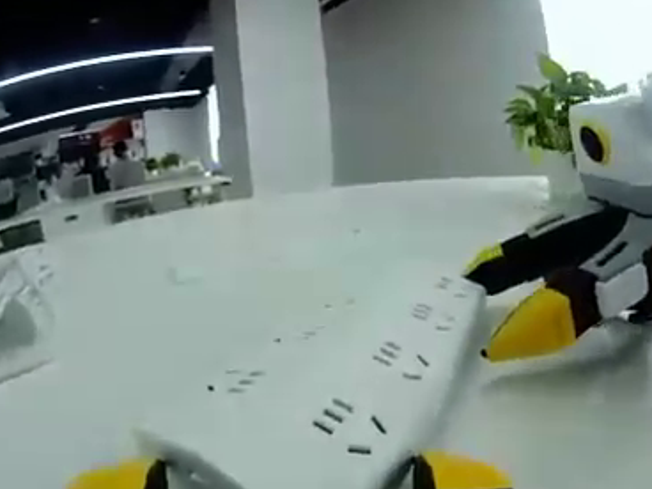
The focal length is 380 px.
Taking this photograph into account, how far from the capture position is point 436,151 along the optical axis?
2924 mm

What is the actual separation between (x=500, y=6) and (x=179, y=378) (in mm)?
2901

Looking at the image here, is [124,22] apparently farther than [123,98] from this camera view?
No

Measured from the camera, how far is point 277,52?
2942 millimetres

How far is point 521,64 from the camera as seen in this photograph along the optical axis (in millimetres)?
2078

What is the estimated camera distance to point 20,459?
112mm

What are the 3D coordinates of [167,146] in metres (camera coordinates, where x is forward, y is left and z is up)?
(4.659, 2.105, 1.386)

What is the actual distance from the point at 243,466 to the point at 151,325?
209 mm

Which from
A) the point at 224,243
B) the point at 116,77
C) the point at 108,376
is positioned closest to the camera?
the point at 108,376

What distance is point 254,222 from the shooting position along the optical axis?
637 mm

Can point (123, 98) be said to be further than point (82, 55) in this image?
Yes

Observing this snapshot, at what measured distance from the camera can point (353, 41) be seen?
3.40 m

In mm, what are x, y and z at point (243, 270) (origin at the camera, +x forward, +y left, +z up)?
(383, 85, -26)

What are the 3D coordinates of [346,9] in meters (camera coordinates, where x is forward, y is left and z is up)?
(3.346, -0.281, 2.443)

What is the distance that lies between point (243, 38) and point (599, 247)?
3.20 m

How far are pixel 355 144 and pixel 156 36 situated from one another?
2837mm

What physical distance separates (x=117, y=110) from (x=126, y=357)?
17.693 feet

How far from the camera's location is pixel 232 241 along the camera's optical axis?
1.681 feet

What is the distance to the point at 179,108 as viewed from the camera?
4690 mm

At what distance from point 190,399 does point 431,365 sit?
93mm

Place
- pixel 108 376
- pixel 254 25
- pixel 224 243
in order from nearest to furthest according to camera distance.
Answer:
pixel 108 376 < pixel 224 243 < pixel 254 25

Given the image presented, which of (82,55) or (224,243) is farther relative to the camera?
(82,55)

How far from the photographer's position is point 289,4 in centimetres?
287.6
